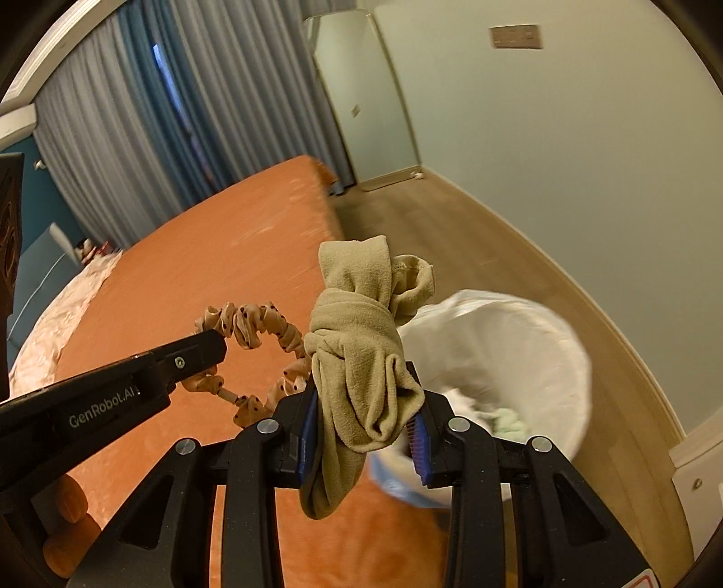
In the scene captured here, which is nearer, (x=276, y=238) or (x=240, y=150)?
(x=276, y=238)

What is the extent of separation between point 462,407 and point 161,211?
235.3cm

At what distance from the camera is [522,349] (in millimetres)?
337

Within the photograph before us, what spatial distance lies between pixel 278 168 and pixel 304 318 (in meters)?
1.135

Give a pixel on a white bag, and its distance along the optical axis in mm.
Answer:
(511, 348), 350 mm

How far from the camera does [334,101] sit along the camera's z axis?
1544mm

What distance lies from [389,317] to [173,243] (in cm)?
124.8

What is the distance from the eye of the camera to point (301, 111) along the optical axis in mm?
1532

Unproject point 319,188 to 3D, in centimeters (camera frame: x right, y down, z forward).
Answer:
(-15.6, -41.4, 93.9)

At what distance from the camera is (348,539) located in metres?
0.207

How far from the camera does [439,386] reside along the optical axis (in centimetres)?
43.1

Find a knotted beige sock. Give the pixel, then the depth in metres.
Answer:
[357,353], 0.089 metres

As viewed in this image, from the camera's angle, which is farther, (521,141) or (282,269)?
(521,141)

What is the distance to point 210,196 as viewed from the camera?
172.7cm

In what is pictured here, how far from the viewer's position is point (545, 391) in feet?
1.014

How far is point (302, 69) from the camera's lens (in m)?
1.332

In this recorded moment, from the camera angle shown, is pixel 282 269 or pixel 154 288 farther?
pixel 154 288

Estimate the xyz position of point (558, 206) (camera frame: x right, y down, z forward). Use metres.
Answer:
(0.700, -0.349, 0.782)

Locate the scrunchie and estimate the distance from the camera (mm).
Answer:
[253, 326], 134 mm

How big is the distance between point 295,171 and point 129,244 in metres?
1.794
